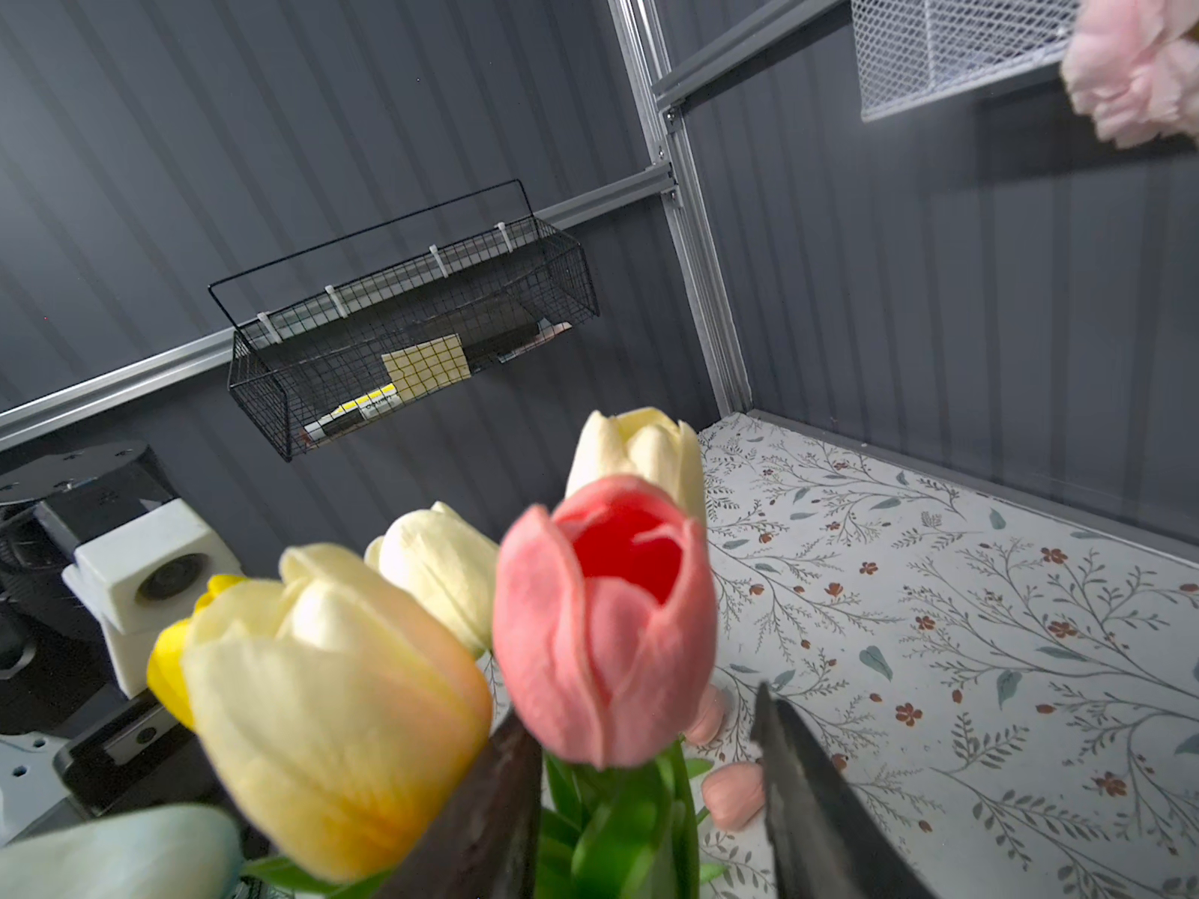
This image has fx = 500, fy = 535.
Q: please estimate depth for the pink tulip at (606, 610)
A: Close to 6.9 cm.
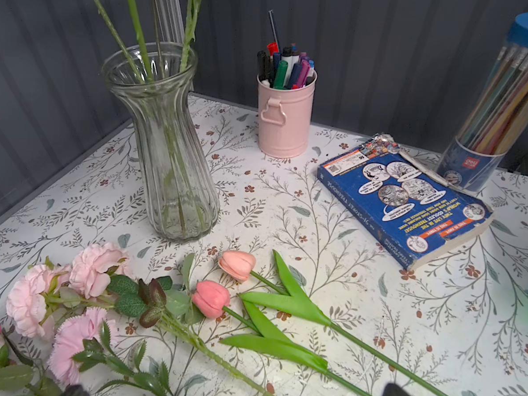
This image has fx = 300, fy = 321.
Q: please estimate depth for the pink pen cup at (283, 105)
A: Close to 45.5 cm.
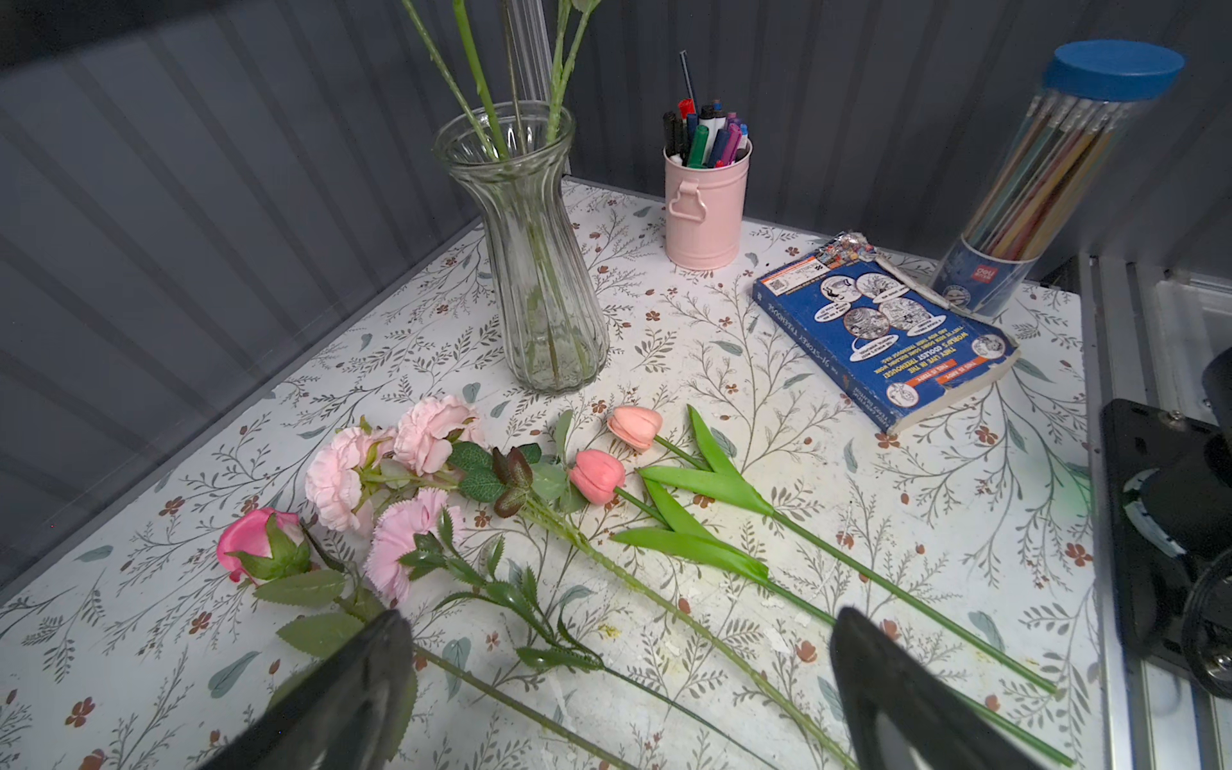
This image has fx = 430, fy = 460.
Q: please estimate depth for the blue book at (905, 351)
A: Close to 38.1 cm.
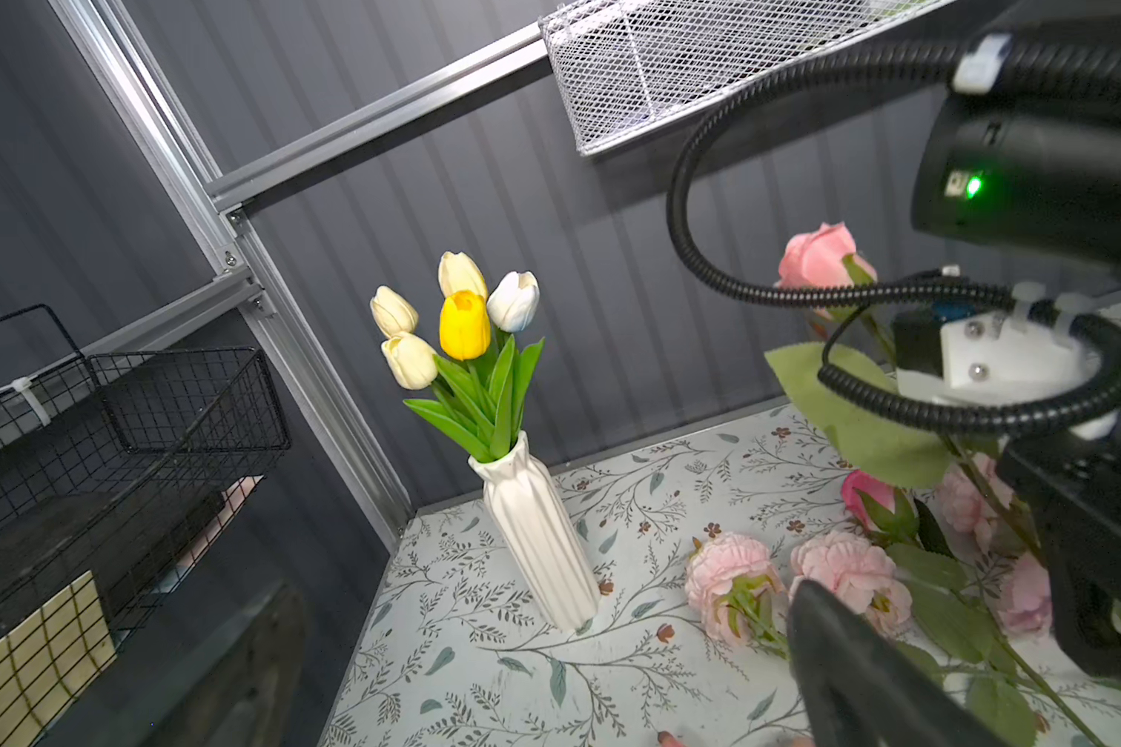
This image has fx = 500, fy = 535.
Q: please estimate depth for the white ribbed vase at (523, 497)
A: Close to 41.0 cm.
